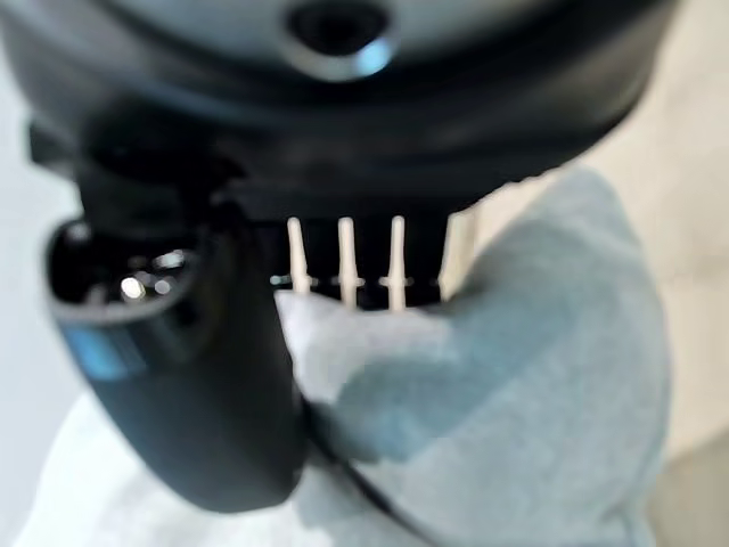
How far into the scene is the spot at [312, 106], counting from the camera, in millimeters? 47 mm
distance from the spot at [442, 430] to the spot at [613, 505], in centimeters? 5.3 cm
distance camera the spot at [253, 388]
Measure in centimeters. 7.3 cm
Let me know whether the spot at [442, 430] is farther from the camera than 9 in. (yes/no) no
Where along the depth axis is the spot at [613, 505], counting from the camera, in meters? 0.094 m
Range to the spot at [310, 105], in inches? 1.8 in
